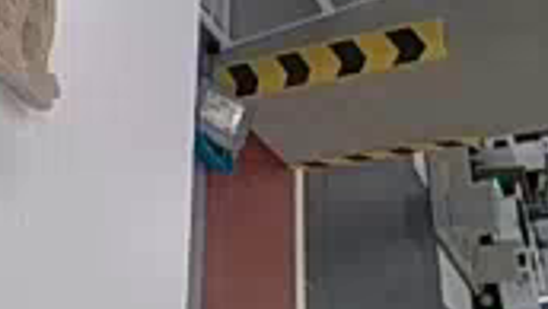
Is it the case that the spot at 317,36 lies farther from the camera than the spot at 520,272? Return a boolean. False
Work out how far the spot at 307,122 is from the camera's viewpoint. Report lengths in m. 2.7
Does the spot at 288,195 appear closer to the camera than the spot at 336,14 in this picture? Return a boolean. False
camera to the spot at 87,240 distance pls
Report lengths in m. 0.4
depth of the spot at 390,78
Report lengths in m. 2.4
